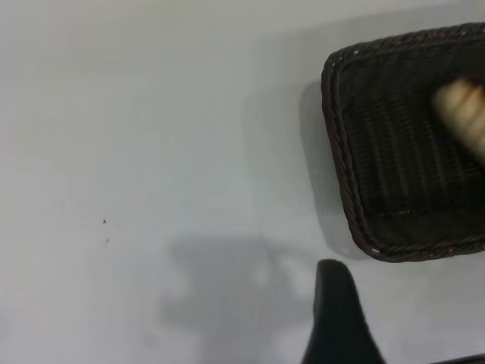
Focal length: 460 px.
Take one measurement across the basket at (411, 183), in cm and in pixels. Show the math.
Real size ≈ 20.2 cm
Opposite edges: (403, 35), (403, 261)
Apparent size = 261 − 35 = 226 px
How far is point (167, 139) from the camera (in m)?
0.52
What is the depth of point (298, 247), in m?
0.50
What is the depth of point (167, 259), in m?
0.50
